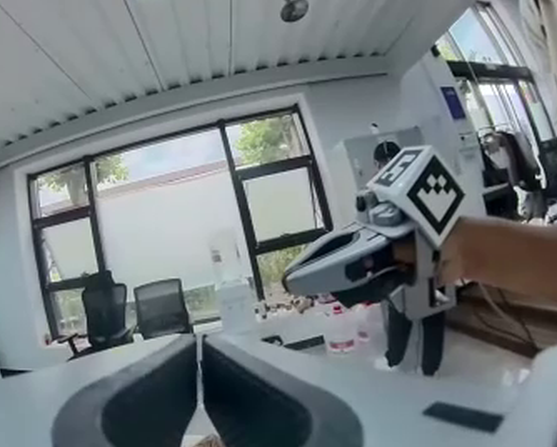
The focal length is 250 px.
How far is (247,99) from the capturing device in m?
2.61

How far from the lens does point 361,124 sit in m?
2.91

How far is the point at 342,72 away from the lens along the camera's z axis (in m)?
2.79

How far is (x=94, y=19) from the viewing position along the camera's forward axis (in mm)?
1104

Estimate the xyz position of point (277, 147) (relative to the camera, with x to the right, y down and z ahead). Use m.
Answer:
(0.014, -0.901, 2.994)

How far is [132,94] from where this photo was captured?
213.2 cm

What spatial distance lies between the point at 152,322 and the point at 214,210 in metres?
1.36

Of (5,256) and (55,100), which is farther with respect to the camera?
(5,256)

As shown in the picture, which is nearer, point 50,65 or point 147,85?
point 50,65

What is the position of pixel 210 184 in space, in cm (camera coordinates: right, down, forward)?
(-75.3, -45.0, 278.2)

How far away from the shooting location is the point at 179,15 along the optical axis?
1442 millimetres

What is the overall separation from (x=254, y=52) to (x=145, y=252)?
8.073ft

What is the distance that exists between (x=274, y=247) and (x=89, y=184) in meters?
2.34

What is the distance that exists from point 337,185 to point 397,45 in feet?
6.45

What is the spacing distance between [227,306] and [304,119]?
7.370 ft

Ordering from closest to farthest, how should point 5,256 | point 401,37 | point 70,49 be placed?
point 70,49 → point 5,256 → point 401,37

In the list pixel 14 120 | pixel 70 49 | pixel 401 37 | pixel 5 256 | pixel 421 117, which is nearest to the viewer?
pixel 70 49

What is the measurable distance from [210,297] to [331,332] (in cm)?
133.4

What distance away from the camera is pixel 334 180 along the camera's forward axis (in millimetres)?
2664

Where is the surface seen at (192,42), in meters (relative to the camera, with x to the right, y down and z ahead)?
(-0.641, -1.568, 1.781)

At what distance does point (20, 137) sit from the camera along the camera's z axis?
6.037ft

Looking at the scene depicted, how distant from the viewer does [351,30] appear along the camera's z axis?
231.9cm

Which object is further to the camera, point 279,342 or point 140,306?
point 279,342
